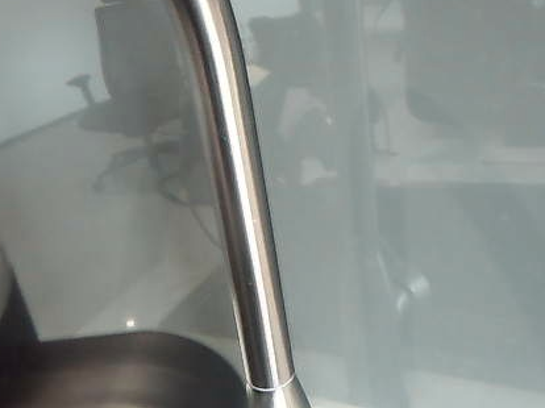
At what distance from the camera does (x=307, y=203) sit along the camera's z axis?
1.073ft

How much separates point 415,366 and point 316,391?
2.89 inches

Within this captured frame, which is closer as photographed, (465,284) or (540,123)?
(540,123)

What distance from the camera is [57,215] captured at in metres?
0.421

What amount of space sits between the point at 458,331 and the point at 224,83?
189 mm

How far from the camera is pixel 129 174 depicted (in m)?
0.375

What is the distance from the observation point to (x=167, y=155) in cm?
35.5

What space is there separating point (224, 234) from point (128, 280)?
178 millimetres

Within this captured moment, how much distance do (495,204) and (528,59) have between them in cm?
6.9

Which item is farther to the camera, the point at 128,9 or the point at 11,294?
the point at 128,9

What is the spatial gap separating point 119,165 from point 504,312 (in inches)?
9.45

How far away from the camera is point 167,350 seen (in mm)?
90

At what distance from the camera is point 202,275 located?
38.4cm

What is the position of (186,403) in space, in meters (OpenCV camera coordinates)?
(-0.011, 0.026, 0.079)

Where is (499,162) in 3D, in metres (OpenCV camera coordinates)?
(0.105, -0.019, 0.273)

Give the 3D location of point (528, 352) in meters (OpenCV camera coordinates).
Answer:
(0.134, 0.077, 0.306)

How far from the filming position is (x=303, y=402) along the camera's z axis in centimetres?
31.1

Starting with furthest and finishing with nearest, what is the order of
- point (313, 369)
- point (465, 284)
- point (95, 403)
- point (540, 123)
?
point (313, 369), point (465, 284), point (540, 123), point (95, 403)

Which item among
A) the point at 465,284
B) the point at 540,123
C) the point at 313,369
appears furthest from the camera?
the point at 313,369

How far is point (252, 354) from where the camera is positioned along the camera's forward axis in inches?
11.42

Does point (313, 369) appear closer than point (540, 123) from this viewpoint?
No

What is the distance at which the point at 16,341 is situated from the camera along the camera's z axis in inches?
3.63

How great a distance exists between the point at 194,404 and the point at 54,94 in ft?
1.085
